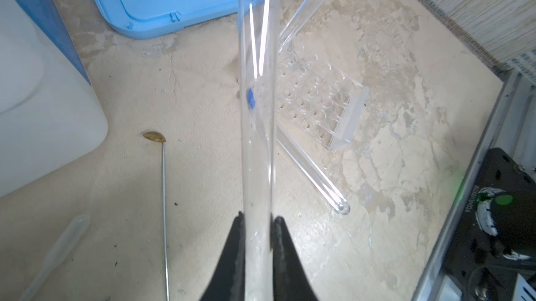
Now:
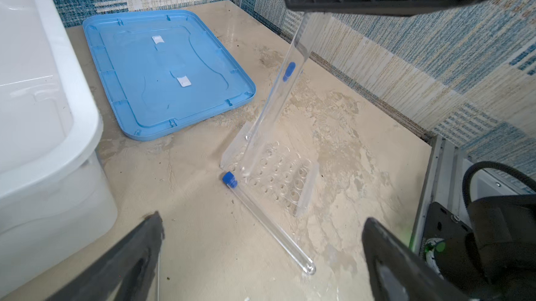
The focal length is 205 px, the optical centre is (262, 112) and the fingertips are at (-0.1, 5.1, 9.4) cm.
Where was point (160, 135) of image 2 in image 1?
[158, 33]
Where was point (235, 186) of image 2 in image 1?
[256, 107]
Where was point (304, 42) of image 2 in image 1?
out of view
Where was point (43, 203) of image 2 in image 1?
out of view
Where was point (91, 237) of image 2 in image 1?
[79, 151]
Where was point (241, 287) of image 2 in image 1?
[261, 220]
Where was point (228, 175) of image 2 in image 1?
[247, 93]
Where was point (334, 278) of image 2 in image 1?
[367, 219]
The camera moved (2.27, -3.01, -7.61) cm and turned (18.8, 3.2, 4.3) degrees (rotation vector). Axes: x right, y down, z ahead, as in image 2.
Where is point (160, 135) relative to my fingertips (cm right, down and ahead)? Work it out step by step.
Same point in image 1: (158, 33)
Lens distortion: small, but non-square pixels can throw off triangulation
Depth ~ 31.0 cm
Right of the camera ~ -15.4 cm
Down from the camera ~ 3.3 cm
Offset = (right, down, depth) - fingertips = (-15.4, 3.3, 31.0) - (-0.1, 5.1, 9.4) = (-15.3, -1.8, 21.6) cm
If I closed now, would that point be between the fingertips? no
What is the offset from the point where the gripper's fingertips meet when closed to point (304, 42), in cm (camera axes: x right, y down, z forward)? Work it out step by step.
Same point in image 1: out of view, so can't triangulate
Depth ~ 14.1 cm
Right of the camera ~ 2.9 cm
Down from the camera ~ -4.5 cm
Offset = (right, down, depth) - fingertips = (2.9, -4.5, 14.1) - (-0.1, 5.1, 9.4) = (3.0, -9.6, 4.7) cm
If I closed now, would that point be between the fingertips? no
